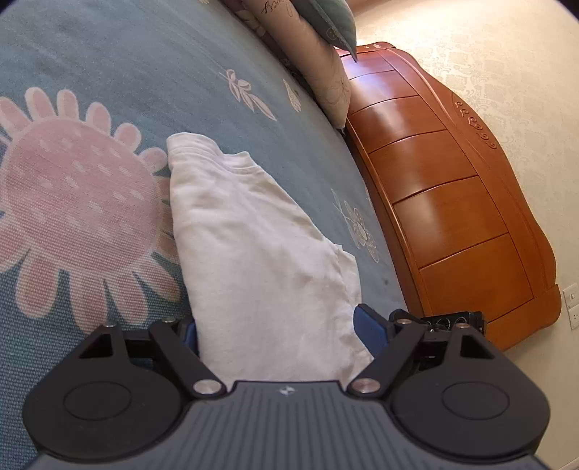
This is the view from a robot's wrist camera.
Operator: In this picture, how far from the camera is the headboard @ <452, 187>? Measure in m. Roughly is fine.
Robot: 0.85 meters
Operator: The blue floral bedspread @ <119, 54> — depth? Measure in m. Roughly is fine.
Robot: 0.15 meters
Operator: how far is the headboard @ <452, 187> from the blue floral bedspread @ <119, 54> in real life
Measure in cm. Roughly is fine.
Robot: 103 centimeters
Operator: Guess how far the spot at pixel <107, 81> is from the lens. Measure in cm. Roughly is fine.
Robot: 13 centimeters
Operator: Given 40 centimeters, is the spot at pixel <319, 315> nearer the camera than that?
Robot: Yep
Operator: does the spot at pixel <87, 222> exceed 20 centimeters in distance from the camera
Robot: Nope
